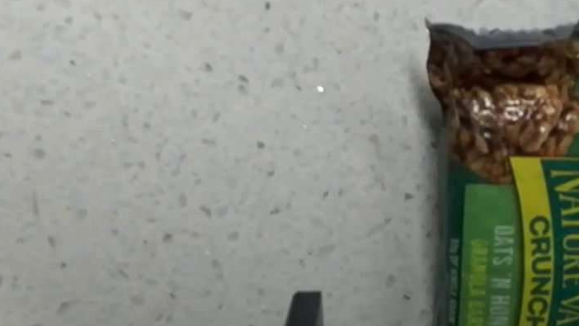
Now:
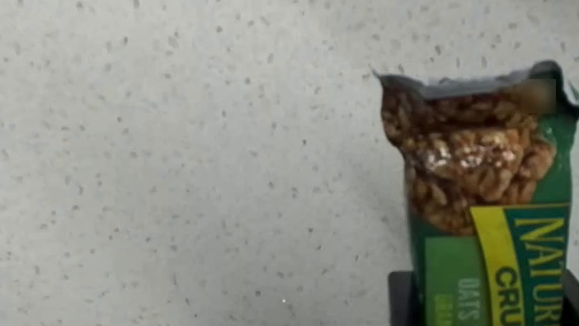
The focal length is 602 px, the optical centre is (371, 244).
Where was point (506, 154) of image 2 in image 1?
moved
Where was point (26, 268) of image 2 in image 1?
out of view
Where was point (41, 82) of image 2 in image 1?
out of view
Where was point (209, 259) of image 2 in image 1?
[94, 177]
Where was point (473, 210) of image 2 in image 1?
moved
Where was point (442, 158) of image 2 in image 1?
moved
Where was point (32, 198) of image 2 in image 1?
out of view
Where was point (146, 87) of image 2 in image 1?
out of view
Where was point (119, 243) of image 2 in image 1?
out of view
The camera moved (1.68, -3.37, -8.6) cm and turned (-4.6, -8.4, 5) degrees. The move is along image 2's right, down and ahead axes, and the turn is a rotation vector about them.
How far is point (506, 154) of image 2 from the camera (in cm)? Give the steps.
Same point in image 1: it moved, so can't triangulate
Depth ≈ 13.2 cm
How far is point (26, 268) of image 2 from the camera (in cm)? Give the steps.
Same point in image 1: out of view, so can't triangulate
Depth ≈ 27.4 cm
